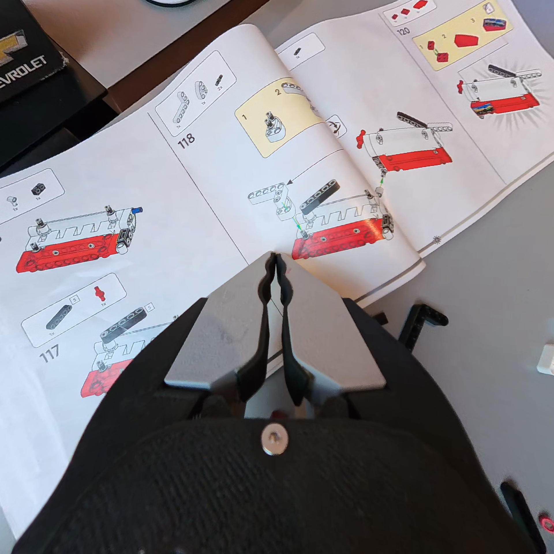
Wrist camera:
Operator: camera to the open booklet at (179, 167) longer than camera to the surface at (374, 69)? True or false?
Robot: false
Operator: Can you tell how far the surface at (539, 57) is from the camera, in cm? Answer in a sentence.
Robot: Looking through the camera, the surface at (539, 57) is about 21.6cm away.
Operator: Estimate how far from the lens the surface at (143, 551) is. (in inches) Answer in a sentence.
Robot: From the lens, the surface at (143, 551) is about 1.4in away.
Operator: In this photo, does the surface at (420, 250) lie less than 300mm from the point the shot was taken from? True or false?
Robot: true
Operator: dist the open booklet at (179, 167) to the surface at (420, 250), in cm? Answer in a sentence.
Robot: Between the open booklet at (179, 167) and the surface at (420, 250), the distance is 17.8cm.
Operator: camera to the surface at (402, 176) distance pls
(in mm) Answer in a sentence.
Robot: In this image, the depth of the surface at (402, 176) is roughly 174mm.
